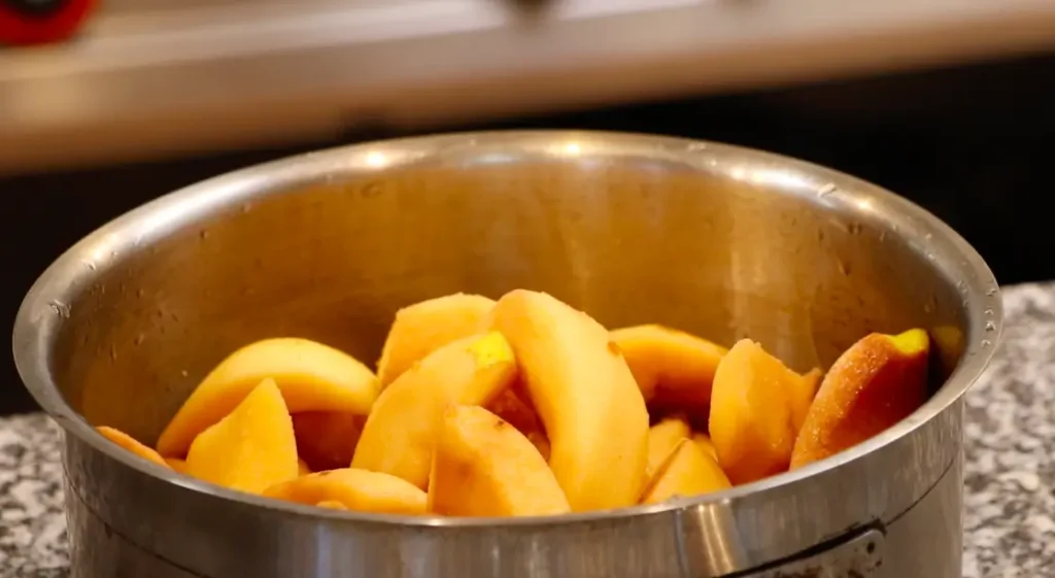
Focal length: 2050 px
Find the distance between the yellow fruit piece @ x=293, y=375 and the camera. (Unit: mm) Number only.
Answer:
492
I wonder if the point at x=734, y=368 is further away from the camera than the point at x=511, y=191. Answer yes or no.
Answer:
no
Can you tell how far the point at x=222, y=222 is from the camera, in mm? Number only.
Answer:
525
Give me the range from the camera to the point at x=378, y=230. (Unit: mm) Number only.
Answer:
549
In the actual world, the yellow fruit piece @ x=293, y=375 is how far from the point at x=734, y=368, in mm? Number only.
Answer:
106
